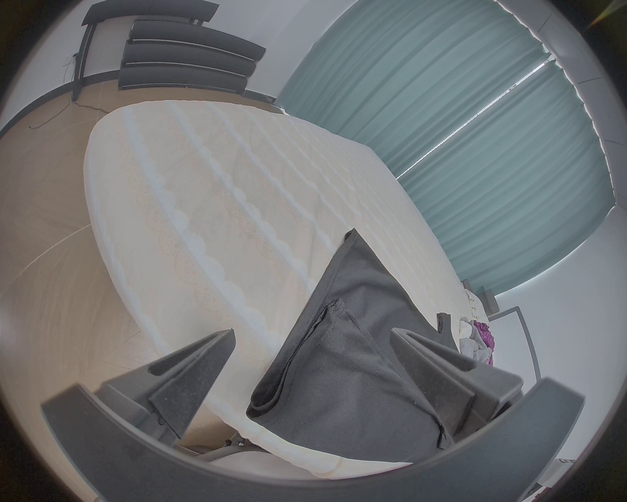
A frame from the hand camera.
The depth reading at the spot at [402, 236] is 50.7 centimeters.
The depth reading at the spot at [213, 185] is 17.2 centimeters.
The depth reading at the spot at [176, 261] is 11.8 centimeters.
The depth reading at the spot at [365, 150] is 92.6 centimeters.
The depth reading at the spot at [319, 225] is 25.6 centimeters.
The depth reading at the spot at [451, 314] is 57.2 centimeters.
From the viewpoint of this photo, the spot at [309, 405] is 12.1 centimeters away.
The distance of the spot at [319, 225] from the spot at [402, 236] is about 37.7 centimeters.
